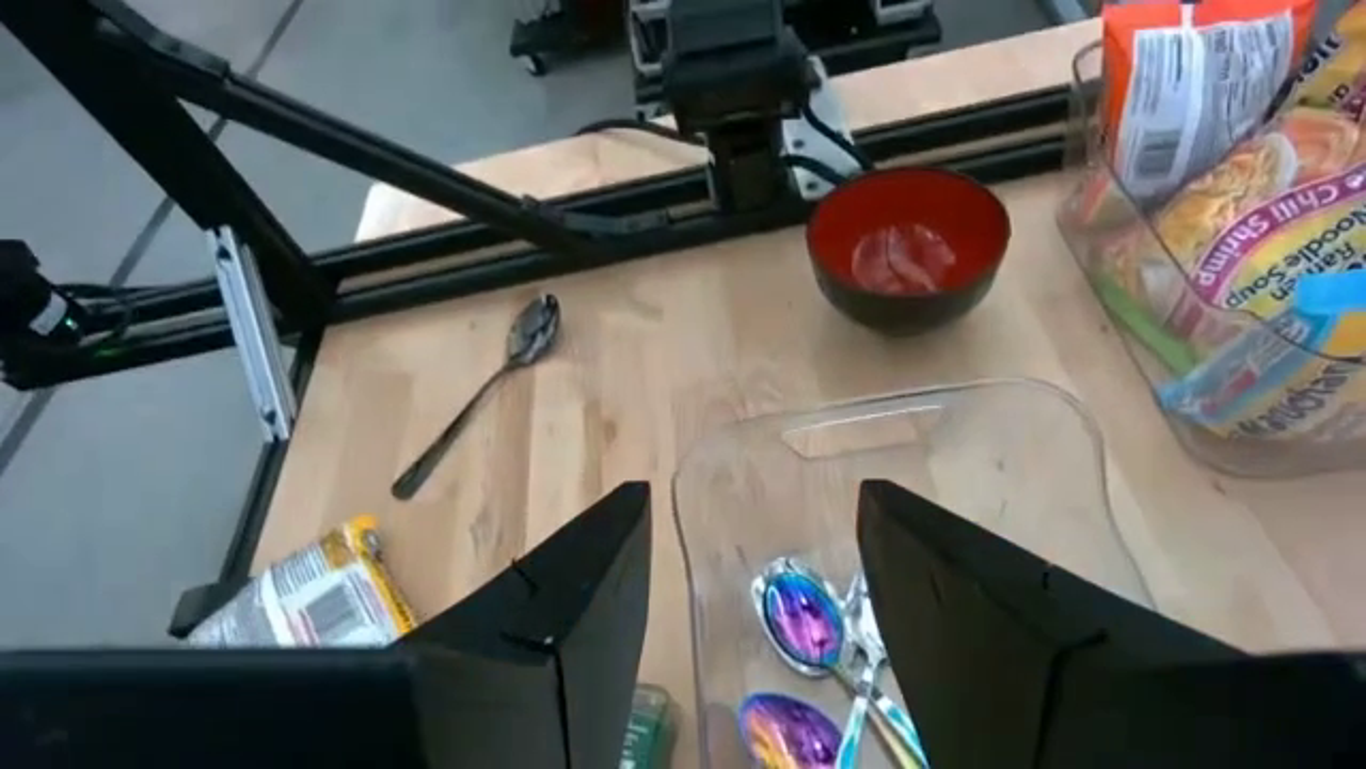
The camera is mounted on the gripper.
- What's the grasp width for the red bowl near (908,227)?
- Approx. 10.8 cm.
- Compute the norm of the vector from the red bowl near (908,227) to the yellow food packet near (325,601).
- Approx. 39.8 cm.
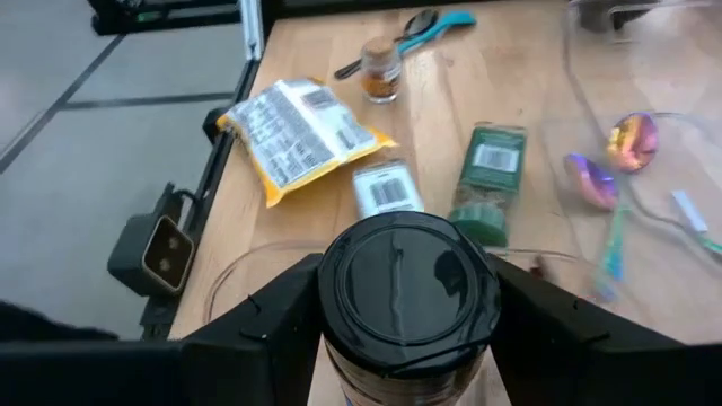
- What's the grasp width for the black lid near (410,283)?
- Approx. 4.0 cm.
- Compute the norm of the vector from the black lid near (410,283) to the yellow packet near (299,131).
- Approx. 25.6 cm.
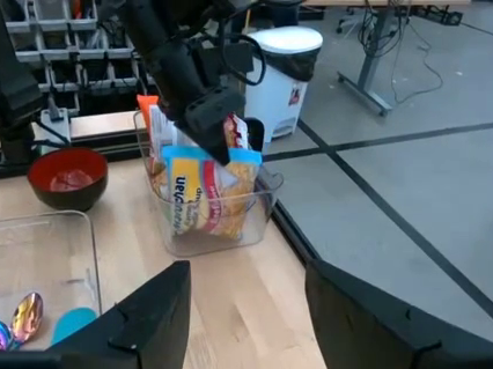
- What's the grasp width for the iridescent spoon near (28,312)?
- Approx. 3.2 cm.
